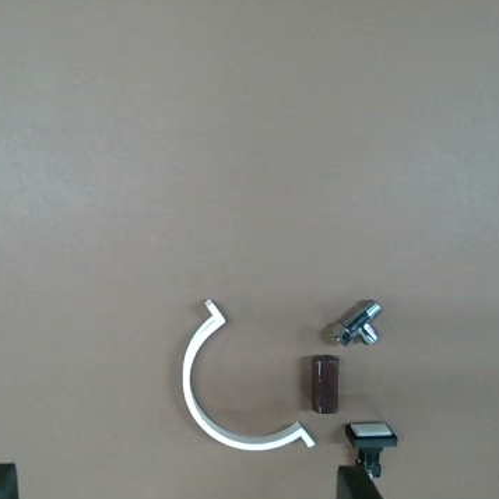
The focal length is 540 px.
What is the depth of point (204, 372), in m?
0.61
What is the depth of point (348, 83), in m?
0.59
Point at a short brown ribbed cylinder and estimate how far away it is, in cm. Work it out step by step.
Position in the image: (323, 362)
Endpoints: (325, 355), (325, 413)
Size in pixels = 413 - 355 = 58 px
True size ≈ 6.4 cm
Depth = focal length * true size / size in pixels = 540 * 6.4 / 58 = 59.6 cm
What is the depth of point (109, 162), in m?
0.58
